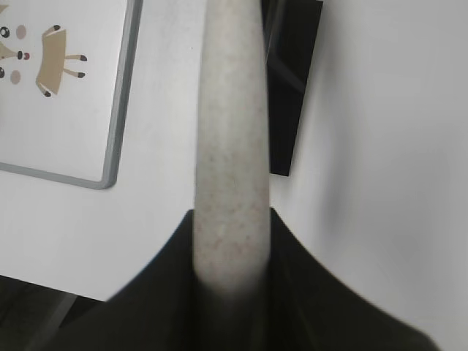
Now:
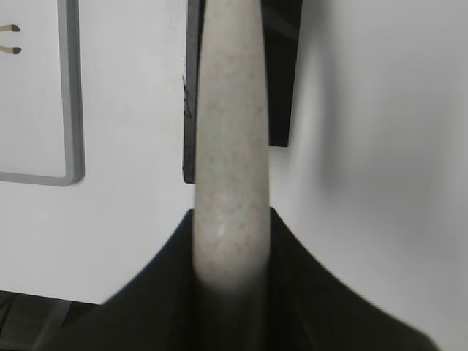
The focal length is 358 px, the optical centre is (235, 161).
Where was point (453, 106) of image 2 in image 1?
[425, 157]
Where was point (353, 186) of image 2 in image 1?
[340, 215]
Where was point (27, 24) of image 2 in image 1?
[94, 56]
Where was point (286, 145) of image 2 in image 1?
[287, 174]
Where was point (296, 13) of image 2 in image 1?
[305, 72]
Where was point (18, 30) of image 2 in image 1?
[85, 60]
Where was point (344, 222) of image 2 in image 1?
[331, 246]
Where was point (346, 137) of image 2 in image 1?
[338, 172]
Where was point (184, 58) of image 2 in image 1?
hidden
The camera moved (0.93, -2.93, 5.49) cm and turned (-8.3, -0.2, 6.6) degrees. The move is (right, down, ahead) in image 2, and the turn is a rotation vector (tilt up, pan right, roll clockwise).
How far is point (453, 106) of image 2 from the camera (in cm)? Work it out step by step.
In image 1: (425, 157)
Lens distortion: small
With the camera's turn undone = (425, 157) rotated by (8.3, 0.2, -6.6) degrees = (425, 82)
Parallax in x = 425 - 453 = -28 px
Pixels from centre = 425 - 235 = 190 px
Depth = (focal length * move right - pixels from centre * move ahead) / parallax = (358 * 0.93 - 190 * 5.49) / (-28) = (332.94 - 1043.1) / (-28) = -710.16 / (-28) = 25.4 cm
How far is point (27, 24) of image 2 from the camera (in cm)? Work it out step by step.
In image 1: (94, 56)
Lens distortion: small
With the camera's turn undone = (94, 56) rotated by (8.3, 0.2, -6.6) degrees = (73, 15)
Parallax in x = 73 - 27 = 46 px
Pixels from centre = 73 - 235 = -162 px
Depth = (focal length * move right - pixels from centre * move ahead) / parallax = (358 * 0.93 - (-162) * 5.49) / 46 = (332.94 - (-889.38)) / 46 = 1222.32 / 46 = 26.6 cm
